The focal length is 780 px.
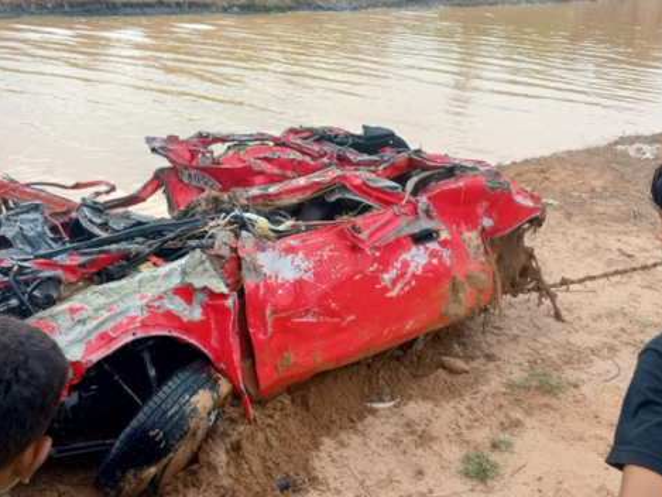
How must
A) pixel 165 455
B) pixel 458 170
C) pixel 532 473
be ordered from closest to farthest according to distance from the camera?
pixel 165 455 < pixel 532 473 < pixel 458 170

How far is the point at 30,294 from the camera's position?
360cm

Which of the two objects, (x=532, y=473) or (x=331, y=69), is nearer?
(x=532, y=473)

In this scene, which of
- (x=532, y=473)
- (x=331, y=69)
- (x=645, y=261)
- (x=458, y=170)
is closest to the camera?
(x=532, y=473)

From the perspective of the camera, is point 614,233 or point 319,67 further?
point 319,67

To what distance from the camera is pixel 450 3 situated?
3737 centimetres

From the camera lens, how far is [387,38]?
25.6m

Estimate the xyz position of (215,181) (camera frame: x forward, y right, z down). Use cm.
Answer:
(538, -81, -47)

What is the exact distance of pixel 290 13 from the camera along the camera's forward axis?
3046 centimetres

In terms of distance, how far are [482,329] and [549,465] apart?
1.54 metres

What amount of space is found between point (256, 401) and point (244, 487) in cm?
47

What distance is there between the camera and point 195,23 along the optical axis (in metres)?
26.2

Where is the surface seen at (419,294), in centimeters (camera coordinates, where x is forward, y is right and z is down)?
(443, 50, 26)

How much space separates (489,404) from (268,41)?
1973 cm

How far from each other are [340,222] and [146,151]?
743cm

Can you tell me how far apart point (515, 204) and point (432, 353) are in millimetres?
1106

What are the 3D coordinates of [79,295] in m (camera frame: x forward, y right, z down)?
(3.55, -1.16, 0.22)

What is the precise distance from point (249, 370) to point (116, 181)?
645 cm

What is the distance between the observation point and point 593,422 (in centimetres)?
455

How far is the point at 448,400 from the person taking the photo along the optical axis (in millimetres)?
4639

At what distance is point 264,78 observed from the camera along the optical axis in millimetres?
17164

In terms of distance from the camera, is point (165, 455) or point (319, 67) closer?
point (165, 455)

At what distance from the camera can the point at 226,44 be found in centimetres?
2187
